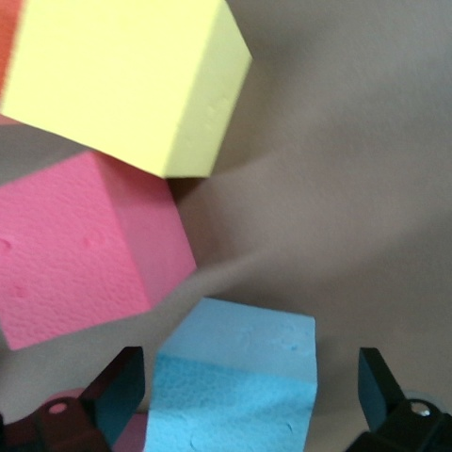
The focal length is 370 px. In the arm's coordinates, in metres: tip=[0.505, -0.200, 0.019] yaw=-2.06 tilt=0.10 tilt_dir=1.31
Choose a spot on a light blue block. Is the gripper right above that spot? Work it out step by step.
Light blue block: pixel (252, 343)
Going straight down, the gripper lands at: (251, 367)
Offset right in the picture: about 0.004 m
Offset up in the picture: about 0.018 m
Picture right, in the arm's axes = (cos(yaw), sin(yaw)) = (cos(-2.06), sin(-2.06)) = (-0.470, -0.883)
Picture up, in the arm's axes = (-sin(yaw), cos(yaw)) = (0.883, -0.470)
Move = offset right * picture right + offset up * picture up = 0.004 * (-0.470, -0.883) + 0.018 * (0.883, -0.470) = (0.014, -0.012) m
Target = tip + move = (0.505, -0.200) + (0.014, -0.012) = (0.519, -0.212) m
Distance to move = sqrt(0.014^2 + (-0.012)^2) = 0.018 m
Lined up (within 0.02 m)? 0.018 < 0.02, so yes
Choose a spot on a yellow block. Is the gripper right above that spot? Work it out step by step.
Yellow block: pixel (121, 80)
Going straight down, the gripper lands at: (251, 367)
Offset right in the picture: about -0.032 m
Offset up in the picture: about 0.115 m
Picture right, in the arm's axes = (cos(yaw), sin(yaw)) = (cos(-2.06), sin(-2.06)) = (-0.470, -0.883)
Picture up, in the arm's axes = (-sin(yaw), cos(yaw)) = (0.883, -0.470)
Move = offset right * picture right + offset up * picture up = -0.032 * (-0.470, -0.883) + 0.115 * (0.883, -0.470) = (0.117, -0.026) m
Target = tip + move = (0.505, -0.200) + (0.117, -0.026) = (0.622, -0.226) m
Distance to move = sqrt(0.117^2 + (-0.026)^2) = 0.120 m
Lined up (within 0.02 m)? 0.120 >= 0.02, so no
